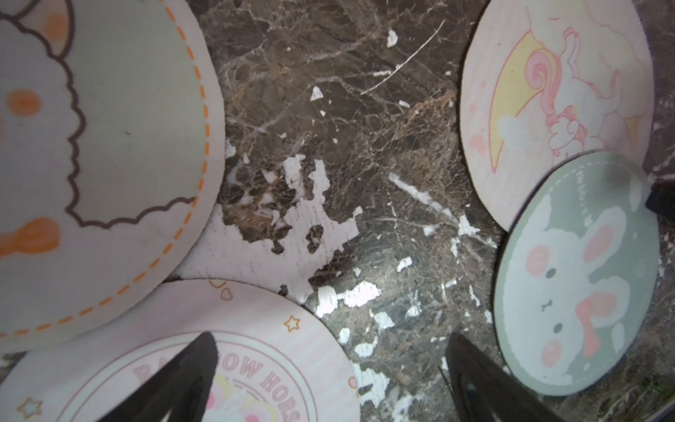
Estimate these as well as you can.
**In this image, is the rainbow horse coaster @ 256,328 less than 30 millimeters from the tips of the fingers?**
No.

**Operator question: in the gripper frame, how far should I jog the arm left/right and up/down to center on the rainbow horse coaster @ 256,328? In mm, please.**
left by 40 and down by 20

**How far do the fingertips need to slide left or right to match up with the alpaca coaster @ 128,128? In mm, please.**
left by 88

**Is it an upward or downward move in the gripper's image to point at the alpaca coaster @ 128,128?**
up

